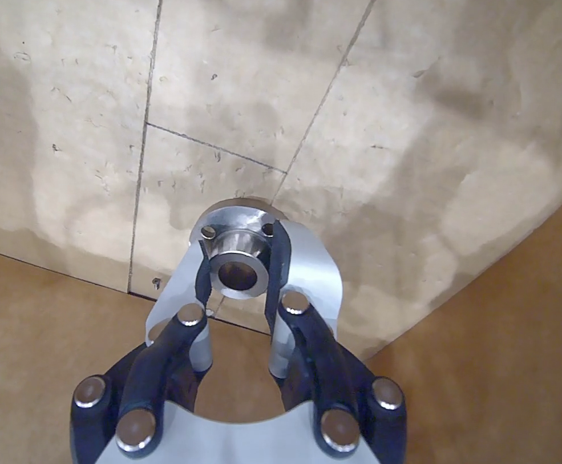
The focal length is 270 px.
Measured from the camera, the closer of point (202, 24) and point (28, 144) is point (202, 24).
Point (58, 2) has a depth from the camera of 0.080m.
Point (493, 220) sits 0.133m from the camera.
